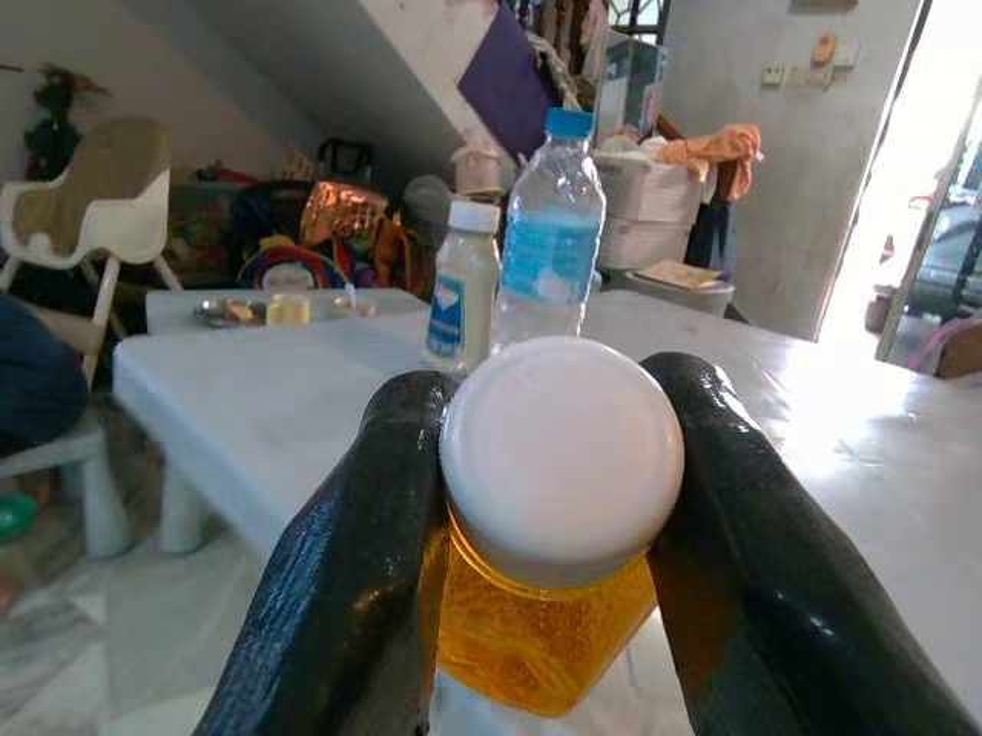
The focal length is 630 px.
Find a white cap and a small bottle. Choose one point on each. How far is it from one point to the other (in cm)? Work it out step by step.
White cap: pixel (560, 440), depth ≈ 7.1 cm
Small bottle: pixel (468, 264), depth ≈ 46.3 cm
Gap across the image ≈ 8.4 cm
Depth gap = 46.3 - 7.1 = 39.2 cm
Distance = sqrt(gap across the image^2 + depth gap^2) = sqrt(8.4^2 + 39.2^2) = 40.1 cm
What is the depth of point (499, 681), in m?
0.099
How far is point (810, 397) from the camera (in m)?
0.616
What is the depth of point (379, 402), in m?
0.081
